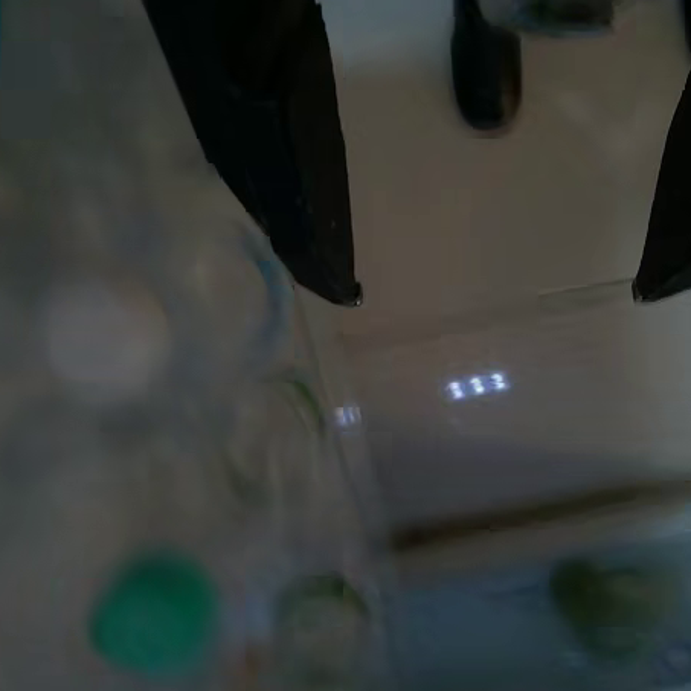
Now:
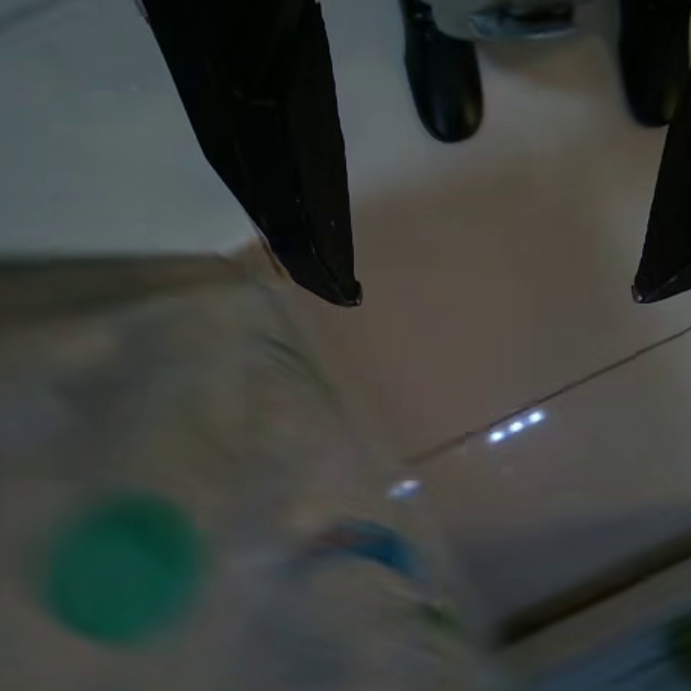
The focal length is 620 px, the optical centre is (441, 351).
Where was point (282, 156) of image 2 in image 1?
on the gripper
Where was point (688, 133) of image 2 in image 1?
on the gripper
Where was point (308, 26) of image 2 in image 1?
on the gripper
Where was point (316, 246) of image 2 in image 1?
on the gripper
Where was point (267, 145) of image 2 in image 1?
on the gripper
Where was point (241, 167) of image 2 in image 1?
on the gripper
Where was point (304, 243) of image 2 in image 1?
on the gripper
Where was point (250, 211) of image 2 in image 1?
on the gripper
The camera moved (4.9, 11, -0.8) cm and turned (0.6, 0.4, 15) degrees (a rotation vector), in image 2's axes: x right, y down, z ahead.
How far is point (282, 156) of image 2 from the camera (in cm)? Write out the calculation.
In image 1: it moves with the camera, so can't triangulate
Depth ≈ 7.3 cm
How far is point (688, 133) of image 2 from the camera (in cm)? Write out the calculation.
In image 1: it moves with the camera, so can't triangulate
Depth ≈ 8.9 cm
